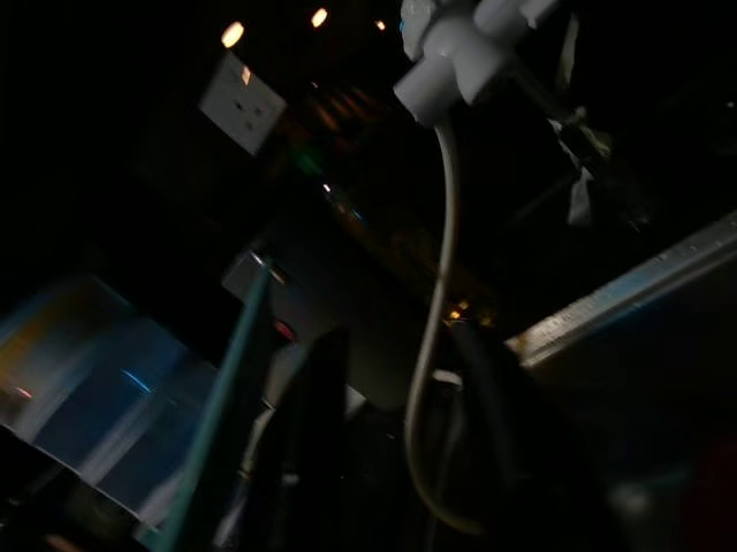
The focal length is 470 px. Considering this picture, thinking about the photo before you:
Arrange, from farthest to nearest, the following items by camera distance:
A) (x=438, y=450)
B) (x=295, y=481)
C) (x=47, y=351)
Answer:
(x=47, y=351) > (x=438, y=450) > (x=295, y=481)

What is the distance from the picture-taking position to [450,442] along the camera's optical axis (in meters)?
0.450

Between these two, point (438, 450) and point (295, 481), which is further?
point (438, 450)

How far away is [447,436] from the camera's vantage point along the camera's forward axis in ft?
1.500

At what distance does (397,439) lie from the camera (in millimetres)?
481

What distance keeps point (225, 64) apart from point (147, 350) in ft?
1.406

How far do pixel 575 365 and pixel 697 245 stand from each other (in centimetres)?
14.5

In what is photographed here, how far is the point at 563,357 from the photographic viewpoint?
0.431 m

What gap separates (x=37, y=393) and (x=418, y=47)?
676mm

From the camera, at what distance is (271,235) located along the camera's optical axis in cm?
46.0

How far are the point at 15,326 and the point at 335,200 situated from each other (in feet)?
1.623

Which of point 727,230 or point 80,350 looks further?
point 80,350

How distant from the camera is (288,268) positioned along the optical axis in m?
0.460

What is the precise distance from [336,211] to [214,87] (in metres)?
0.210

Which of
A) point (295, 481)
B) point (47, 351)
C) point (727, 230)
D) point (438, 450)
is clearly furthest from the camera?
point (47, 351)

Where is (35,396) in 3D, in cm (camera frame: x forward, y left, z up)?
(61.9, 45.8, -17.5)

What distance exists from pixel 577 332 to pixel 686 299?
0.291 ft

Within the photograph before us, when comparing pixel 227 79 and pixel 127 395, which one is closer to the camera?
pixel 227 79

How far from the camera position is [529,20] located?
8.39 inches

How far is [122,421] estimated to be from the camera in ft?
2.121

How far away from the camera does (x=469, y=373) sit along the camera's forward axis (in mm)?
89

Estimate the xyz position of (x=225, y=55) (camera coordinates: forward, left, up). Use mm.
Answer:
(503, 161, 233)

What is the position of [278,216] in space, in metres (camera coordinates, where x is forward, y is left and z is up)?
(0.469, 0.096, 0.052)
